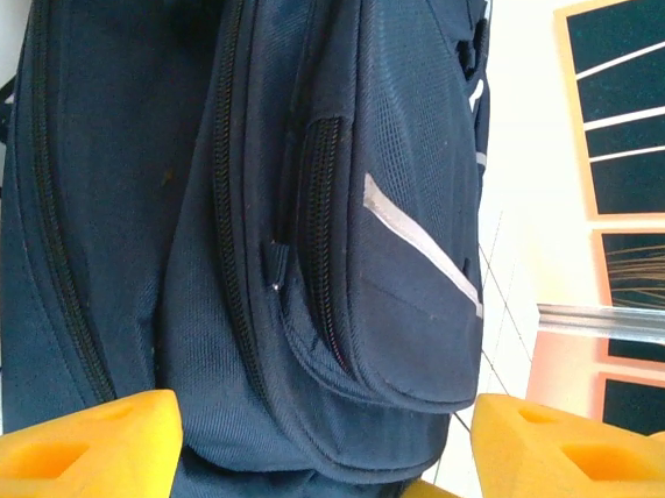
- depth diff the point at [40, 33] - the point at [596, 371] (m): -0.669
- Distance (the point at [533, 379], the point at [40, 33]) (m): 0.894
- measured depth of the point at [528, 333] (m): 0.790
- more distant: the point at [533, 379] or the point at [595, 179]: point at [533, 379]
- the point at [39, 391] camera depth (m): 0.156
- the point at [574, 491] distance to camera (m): 0.060
